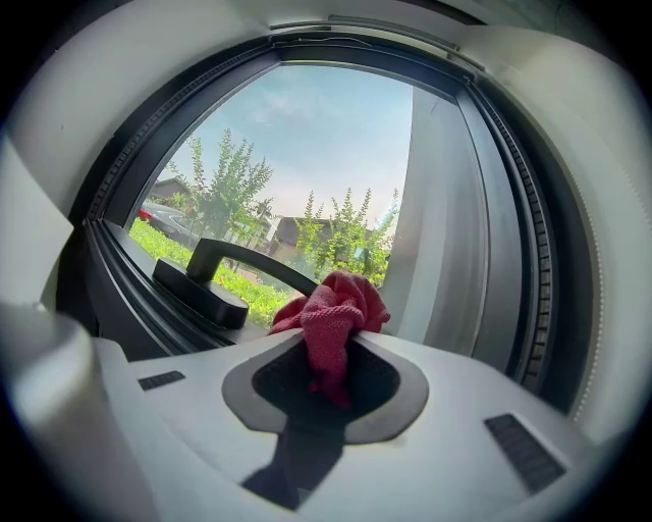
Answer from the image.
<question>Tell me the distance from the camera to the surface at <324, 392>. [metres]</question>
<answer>0.081 meters</answer>
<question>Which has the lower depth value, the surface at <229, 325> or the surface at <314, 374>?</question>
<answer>The surface at <314, 374></answer>
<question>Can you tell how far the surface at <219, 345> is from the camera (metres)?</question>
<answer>0.081 meters</answer>
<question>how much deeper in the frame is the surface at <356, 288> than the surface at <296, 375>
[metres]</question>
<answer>0.041 meters</answer>
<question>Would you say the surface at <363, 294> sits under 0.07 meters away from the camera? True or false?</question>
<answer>False</answer>
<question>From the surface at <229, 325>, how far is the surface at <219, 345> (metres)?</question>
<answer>0.025 meters</answer>
